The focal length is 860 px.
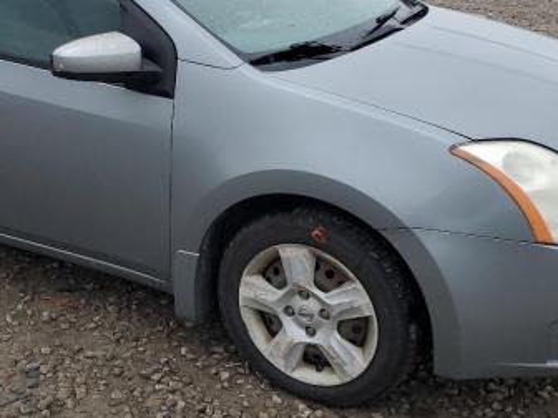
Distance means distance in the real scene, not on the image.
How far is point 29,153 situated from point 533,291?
1821 millimetres

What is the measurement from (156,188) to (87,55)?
516mm

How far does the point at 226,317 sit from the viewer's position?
3015mm

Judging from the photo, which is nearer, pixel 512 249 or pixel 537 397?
pixel 512 249

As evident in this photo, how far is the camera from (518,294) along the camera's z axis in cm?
255

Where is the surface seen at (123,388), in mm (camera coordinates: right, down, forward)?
(-554, 642, 3031)

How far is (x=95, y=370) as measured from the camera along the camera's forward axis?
123 inches

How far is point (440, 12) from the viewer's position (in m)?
3.92

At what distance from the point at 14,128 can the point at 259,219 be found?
104cm

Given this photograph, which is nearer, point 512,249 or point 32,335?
point 512,249

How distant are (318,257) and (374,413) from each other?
59cm

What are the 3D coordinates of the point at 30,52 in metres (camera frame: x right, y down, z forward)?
(-0.93, -0.59, 3.11)

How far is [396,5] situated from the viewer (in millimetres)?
3811

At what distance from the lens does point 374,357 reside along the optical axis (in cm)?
277

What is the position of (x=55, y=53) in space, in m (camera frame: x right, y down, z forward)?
(-0.74, -0.51, 2.75)

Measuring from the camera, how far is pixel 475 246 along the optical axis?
2.52 m

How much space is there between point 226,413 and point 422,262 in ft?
2.87

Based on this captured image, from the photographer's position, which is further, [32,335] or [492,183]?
[32,335]

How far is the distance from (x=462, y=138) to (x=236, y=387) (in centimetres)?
119

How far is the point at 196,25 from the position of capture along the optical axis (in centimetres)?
290

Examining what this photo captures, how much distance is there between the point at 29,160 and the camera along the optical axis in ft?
10.3
